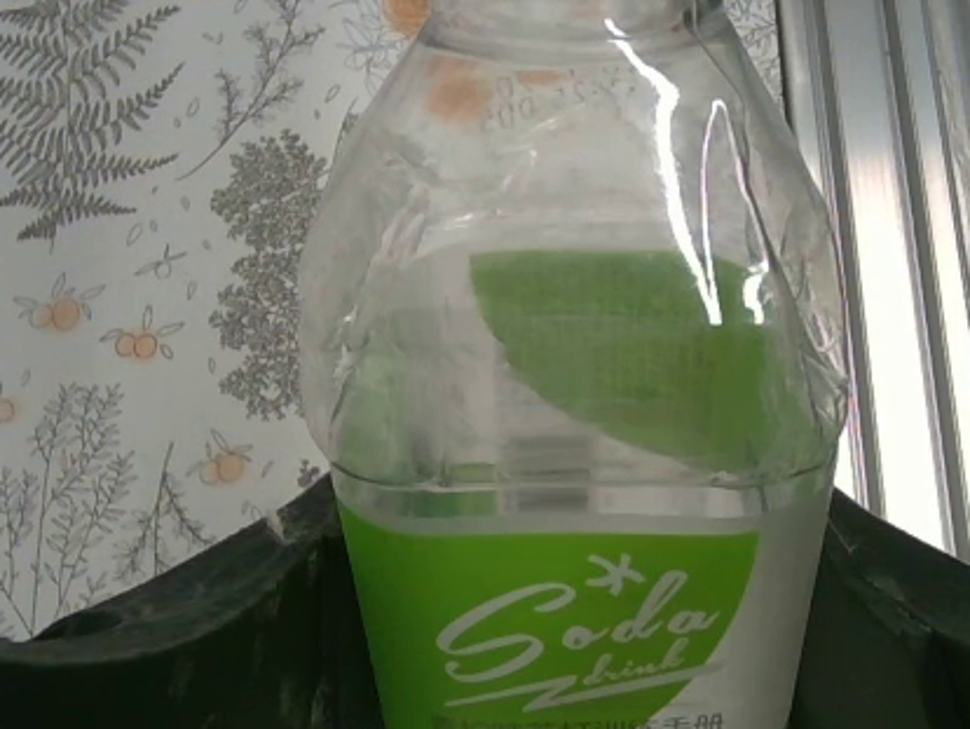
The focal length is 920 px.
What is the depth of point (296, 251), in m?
0.364
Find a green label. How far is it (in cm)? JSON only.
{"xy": [551, 641], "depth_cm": 9.0}
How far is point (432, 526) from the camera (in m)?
0.084
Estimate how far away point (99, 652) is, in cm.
6.3
